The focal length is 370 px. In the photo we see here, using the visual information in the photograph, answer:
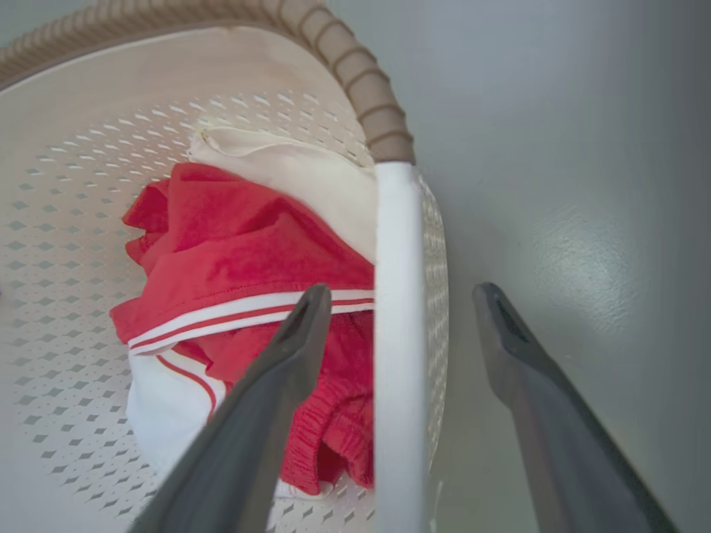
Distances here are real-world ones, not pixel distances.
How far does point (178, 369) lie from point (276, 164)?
12.1cm

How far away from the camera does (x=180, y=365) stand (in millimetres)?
198

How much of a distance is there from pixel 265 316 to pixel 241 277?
0.023 metres

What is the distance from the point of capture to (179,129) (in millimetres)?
207

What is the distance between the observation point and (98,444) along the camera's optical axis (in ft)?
0.733

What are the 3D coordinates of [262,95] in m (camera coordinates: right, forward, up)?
(-0.045, 0.176, 0.082)

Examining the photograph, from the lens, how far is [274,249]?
17.8 centimetres

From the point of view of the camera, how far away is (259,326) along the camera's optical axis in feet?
0.558

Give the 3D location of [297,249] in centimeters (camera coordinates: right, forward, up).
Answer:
(-2.8, 18.0, 0.8)

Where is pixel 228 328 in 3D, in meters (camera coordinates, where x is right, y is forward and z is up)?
(-0.058, 0.170, -0.029)

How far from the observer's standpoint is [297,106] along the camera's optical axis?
0.175 meters

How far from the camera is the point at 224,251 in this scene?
0.178 metres

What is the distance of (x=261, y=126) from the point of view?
0.195 meters

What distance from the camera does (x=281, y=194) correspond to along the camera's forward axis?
0.193m

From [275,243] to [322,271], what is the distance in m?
0.027

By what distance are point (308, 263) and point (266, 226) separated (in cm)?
2.9
